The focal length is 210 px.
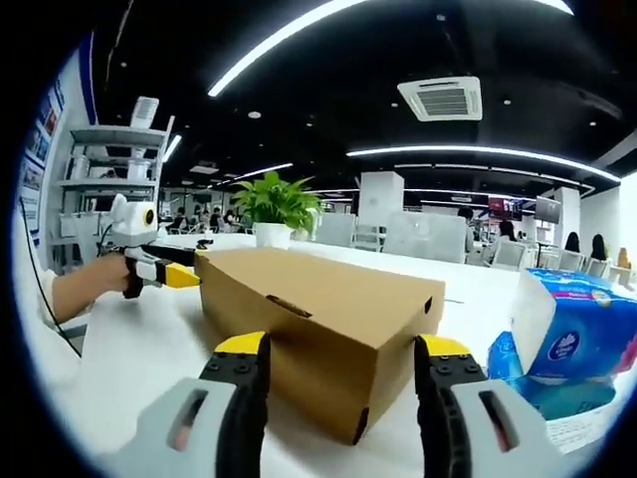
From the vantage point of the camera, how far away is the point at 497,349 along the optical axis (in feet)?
0.429

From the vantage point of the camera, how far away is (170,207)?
454.9cm

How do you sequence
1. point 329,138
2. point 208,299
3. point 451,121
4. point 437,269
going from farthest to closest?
point 329,138 → point 451,121 → point 437,269 → point 208,299

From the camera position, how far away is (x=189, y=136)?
3.185m

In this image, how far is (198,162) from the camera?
443.3 cm

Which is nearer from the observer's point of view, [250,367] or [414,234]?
[250,367]

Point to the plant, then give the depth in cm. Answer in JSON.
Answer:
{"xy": [274, 210], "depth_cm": 76.3}

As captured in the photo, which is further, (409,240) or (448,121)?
(448,121)

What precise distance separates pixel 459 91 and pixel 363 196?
422.7 cm

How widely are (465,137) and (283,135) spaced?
11.199 ft

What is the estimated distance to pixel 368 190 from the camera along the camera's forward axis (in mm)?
5647

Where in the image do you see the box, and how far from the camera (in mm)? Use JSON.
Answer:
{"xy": [318, 309], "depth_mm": 116}

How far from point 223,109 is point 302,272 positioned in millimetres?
3674

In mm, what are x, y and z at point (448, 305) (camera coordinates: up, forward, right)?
(-128, 368, 229)

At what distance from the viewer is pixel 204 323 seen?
235 mm

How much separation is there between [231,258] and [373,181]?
225.96 inches

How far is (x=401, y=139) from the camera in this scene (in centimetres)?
344.9

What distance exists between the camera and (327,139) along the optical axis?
149.44 inches

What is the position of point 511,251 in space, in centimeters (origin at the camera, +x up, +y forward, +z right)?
(-11.1, 188.6, 213.9)
